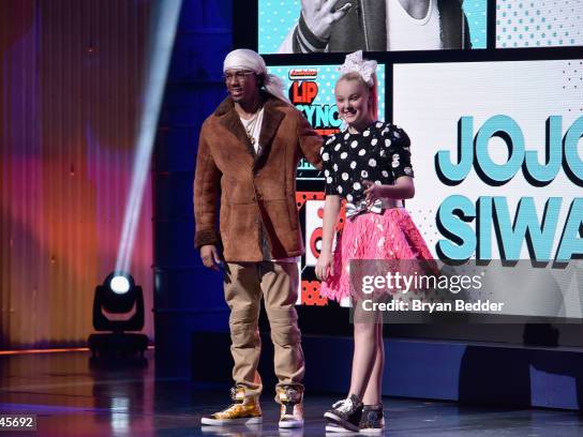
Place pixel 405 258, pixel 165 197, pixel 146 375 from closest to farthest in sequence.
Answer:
pixel 405 258
pixel 146 375
pixel 165 197

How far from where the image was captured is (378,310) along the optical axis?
33.3 feet

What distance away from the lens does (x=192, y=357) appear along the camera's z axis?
1444 centimetres

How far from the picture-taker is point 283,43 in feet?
47.3

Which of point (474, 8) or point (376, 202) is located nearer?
point (376, 202)

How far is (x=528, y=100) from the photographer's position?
13296 mm

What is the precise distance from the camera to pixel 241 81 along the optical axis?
1071 centimetres

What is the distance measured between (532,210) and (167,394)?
2097mm

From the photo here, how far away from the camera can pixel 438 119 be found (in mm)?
13710

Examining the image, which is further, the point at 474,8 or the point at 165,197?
the point at 165,197

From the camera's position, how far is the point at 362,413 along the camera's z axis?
10.2 meters

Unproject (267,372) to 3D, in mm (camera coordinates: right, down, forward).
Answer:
(-128, 816, 13671)

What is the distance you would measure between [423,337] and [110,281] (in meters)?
5.36

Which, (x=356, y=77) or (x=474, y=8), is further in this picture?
(x=474, y=8)

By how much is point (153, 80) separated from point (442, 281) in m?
6.30

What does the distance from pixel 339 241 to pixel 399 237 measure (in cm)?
43

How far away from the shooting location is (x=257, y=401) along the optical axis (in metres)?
11.0

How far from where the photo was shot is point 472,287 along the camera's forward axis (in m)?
13.5

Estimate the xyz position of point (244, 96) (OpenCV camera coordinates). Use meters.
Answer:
(-0.20, -0.51, 10.80)

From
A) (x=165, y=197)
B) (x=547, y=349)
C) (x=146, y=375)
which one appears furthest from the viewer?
(x=165, y=197)

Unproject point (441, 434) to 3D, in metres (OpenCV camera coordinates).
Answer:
(0.60, 0.86, 10.27)

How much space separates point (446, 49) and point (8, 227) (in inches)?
238

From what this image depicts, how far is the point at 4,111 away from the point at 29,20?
0.73m
